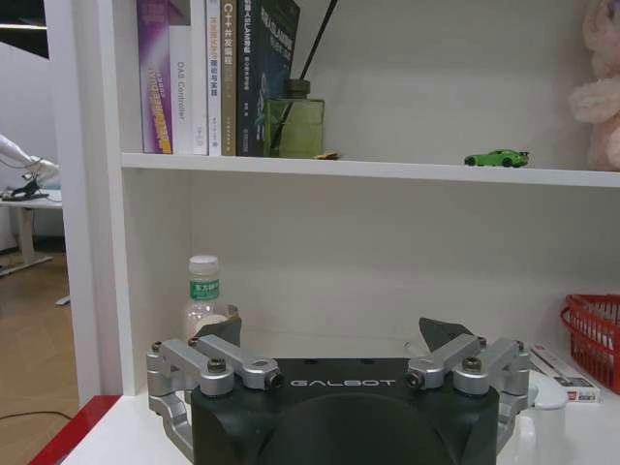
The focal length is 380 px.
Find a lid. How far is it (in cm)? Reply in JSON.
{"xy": [201, 263], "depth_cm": 52.5}
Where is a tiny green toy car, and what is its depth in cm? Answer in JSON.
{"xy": [507, 159], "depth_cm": 50.4}
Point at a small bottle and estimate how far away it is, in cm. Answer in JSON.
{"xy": [294, 116], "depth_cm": 57.3}
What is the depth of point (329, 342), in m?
0.74
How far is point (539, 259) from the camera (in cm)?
72.2
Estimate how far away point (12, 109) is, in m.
3.90
